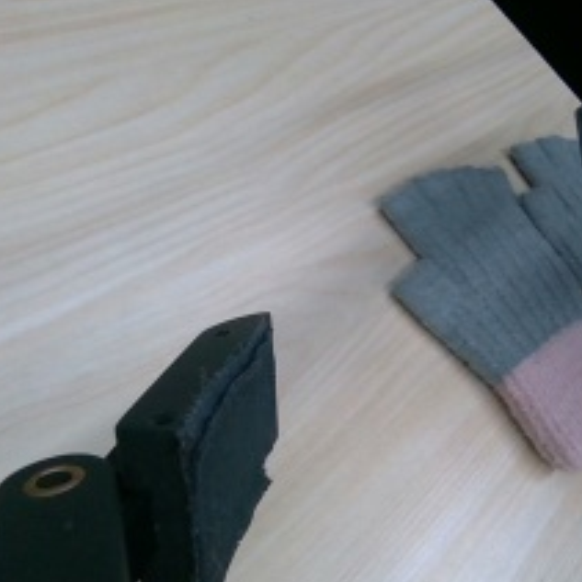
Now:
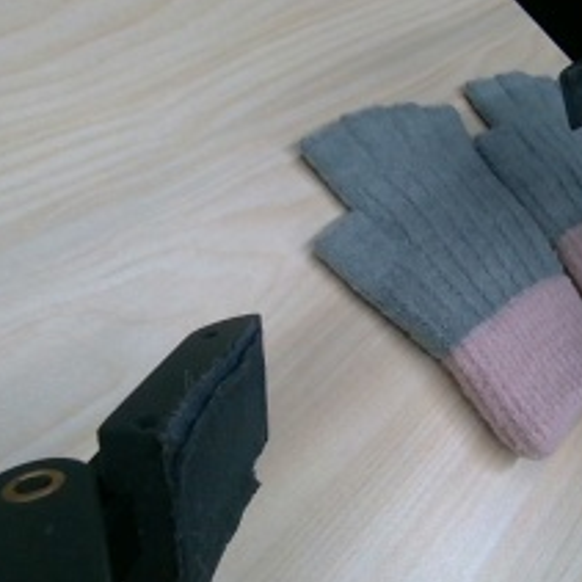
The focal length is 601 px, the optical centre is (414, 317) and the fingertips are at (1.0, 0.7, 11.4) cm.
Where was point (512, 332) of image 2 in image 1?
[552, 364]
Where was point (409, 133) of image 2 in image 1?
[467, 192]
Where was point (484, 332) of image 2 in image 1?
[529, 364]
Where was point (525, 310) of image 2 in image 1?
[563, 346]
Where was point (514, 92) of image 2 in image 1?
[552, 154]
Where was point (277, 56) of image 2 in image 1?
[359, 123]
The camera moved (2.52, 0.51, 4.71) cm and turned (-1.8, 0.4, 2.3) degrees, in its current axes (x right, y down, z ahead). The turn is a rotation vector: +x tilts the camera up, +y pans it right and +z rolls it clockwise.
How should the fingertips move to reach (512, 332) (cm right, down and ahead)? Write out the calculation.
Match in image 1: (552, 364)
Lens distortion: small
With the camera's turn undone = (552, 364) rotated by (1.8, -0.4, -2.3) degrees = (549, 340)
Parallax in x = 549 - 512 = 37 px
Pixels from centre = 549 - 414 = 135 px
Depth = (focal length * move right - pixels from centre * move ahead) / parallax = (601 * 2.52 - 135 * 4.71) / 37 = (1514.52 - 635.85) / 37 = 878.67 / 37 = 23.7 cm
Right of the camera = (x - centre x) * depth / focal length = (512 - 414) * 23.7 / 601 = 3.9 cm
Down from the camera = (y - centre y) * depth / focal length = (332 - 317) * 23.7 / 601 = 0.6 cm
From the fingertips = (right, down, depth) - fingertips = (3.9, 0.6, 23.7) - (1.0, 0.7, 11.4) = (2.9, -0.1, 12.3) cm
If I closed now, would that point be between the fingertips? no
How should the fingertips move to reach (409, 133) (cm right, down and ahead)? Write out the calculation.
Match in image 1: (467, 192)
Lens distortion: small
With the camera's turn undone = (467, 192) rotated by (1.8, -0.4, -2.3) degrees = (458, 170)
Parallax in x = 458 - 409 = 49 px
Pixels from centre = 458 - 414 = 44 px
Depth = (focal length * move right - pixels from centre * move ahead) / parallax = (601 * 2.52 - 44 * 4.71) / 49 = (1514.52 - 207.24) / 49 = 1307.28 / 49 = 26.7 cm
Right of the camera = (x - centre x) * depth / focal length = (409 - 414) * 26.7 / 601 = -0.2 cm
Down from the camera = (y - centre y) * depth / focal length = (133 - 317) * 26.7 / 601 = -8.2 cm
From the fingertips = (right, down, depth) - fingertips = (-0.2, -8.2, 26.7) - (1.0, 0.7, 11.4) = (-1.2, -8.9, 15.3) cm
If I closed now, would that point be between the fingertips? no
